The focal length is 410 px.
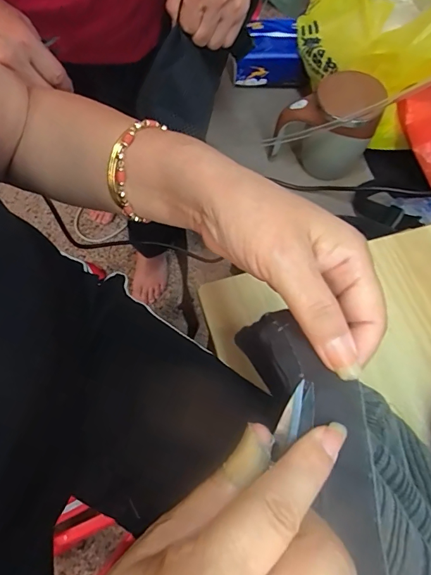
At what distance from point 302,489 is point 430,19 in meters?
0.538

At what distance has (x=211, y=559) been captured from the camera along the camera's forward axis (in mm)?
143

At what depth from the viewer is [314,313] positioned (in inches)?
7.70

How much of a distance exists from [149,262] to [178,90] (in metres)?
0.716

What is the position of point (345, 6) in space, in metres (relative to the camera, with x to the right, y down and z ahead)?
(0.190, -0.425, 0.612)

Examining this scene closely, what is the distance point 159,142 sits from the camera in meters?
0.248

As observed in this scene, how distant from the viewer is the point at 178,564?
14.5cm

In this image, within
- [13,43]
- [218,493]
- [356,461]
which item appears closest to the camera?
[218,493]

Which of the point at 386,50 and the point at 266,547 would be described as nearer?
the point at 266,547

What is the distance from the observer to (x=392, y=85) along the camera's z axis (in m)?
0.524

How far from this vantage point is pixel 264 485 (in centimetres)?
16.2

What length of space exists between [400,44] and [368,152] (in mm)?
162

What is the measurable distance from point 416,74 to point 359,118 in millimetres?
82

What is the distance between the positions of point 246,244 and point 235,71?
582 millimetres

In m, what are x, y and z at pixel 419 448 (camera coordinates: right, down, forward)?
(0.126, 0.099, 0.280)

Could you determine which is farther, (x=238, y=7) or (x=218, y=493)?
(x=238, y=7)

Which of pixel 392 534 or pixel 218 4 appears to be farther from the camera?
pixel 218 4

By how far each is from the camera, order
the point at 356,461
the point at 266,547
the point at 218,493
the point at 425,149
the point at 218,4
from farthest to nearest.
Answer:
the point at 425,149 → the point at 218,4 → the point at 356,461 → the point at 218,493 → the point at 266,547

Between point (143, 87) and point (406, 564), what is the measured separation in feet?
1.589

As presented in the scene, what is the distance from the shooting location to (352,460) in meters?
0.194

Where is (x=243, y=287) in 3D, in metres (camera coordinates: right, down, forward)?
(0.022, -0.002, 0.372)

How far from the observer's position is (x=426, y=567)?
7.79 inches

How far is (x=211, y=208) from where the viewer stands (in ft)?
0.708
